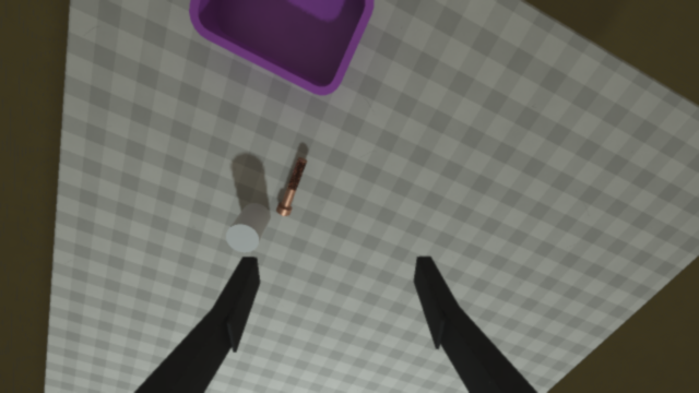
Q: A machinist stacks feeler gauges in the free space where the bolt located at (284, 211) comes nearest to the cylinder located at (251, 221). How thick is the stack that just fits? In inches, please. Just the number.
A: 0.4
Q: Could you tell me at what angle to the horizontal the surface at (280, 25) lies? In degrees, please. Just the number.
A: 0
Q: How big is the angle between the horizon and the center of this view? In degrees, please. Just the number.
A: 66
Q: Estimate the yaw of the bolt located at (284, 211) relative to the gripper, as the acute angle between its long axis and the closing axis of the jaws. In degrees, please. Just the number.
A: 68
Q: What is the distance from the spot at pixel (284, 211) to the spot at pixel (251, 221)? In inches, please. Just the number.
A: 1.1
